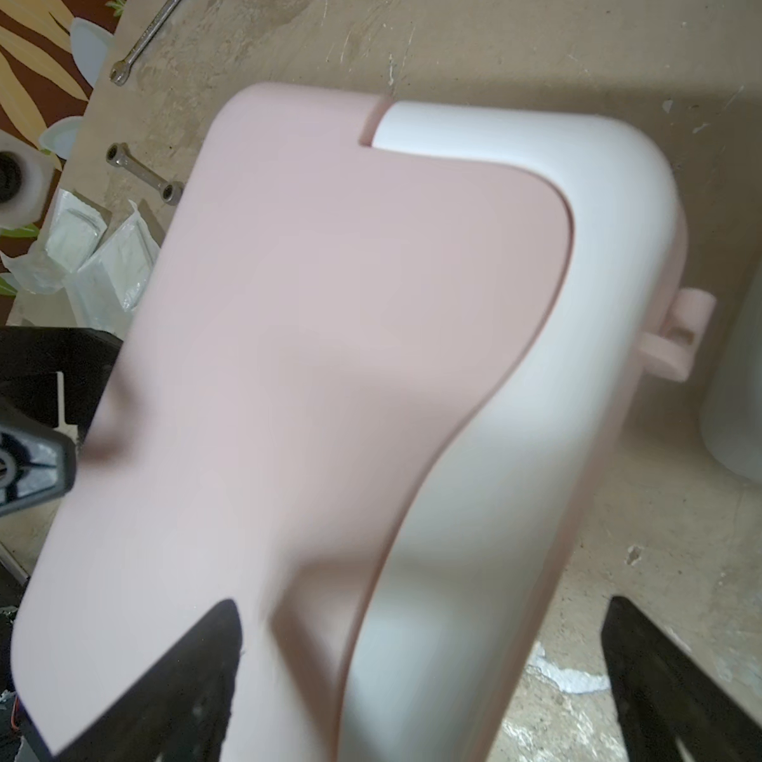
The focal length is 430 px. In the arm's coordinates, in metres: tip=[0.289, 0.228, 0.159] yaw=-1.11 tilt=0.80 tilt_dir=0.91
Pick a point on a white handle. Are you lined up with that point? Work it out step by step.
White handle: pixel (418, 679)
Going straight down, the gripper lands at: (420, 623)
Gap right in the image: about 0.003 m
Gap up in the image: about -0.008 m
Image right, in the arm's axes = (cos(yaw), sin(yaw)) = (cos(-1.11), sin(-1.11)) = (0.445, -0.896)
Image up, in the arm's axes = (-sin(yaw), cos(yaw)) = (0.896, 0.445)
Move = gap right * image right + gap up * image up = 0.003 * (0.445, -0.896) + (-0.008) * (0.896, 0.445) = (-0.006, -0.006) m
Goal = tip + move = (0.289, 0.228) + (-0.006, -0.006) = (0.283, 0.222) m
Length of the move = sqrt((-0.006)^2 + (-0.006)^2) = 0.008 m
Lined up (within 0.02 m)? 0.008 < 0.02, so yes
